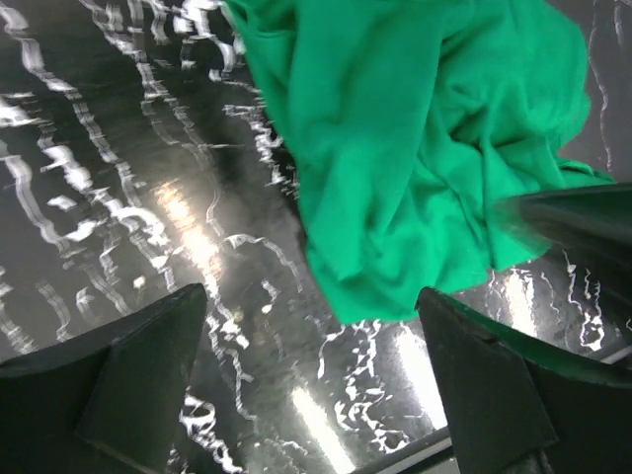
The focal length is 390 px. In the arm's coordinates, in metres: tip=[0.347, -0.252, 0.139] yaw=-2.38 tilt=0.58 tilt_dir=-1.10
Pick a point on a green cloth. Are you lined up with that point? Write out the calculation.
Green cloth: pixel (420, 113)
Spot straight below the gripper: (281, 214)
Error right in the image ≈ 0.061 m
Error up in the image ≈ 0.067 m
Image right, in the arm's axes = (cos(yaw), sin(yaw)) = (cos(-2.38), sin(-2.38)) = (-0.724, -0.690)
Image up, in the arm's axes = (-sin(yaw), cos(yaw)) = (0.690, -0.724)
Move = error right × image right + error up × image up = 0.061 × (-0.724, -0.690) + 0.067 × (0.690, -0.724) = (0.002, -0.091) m
Target = tip + move = (0.347, -0.252) + (0.002, -0.091) = (0.349, -0.343) m
Distance to move = √(0.002² + (-0.091)²) = 0.091 m
Lined up (within 0.02 m)? 0.091 ≥ 0.02, so no
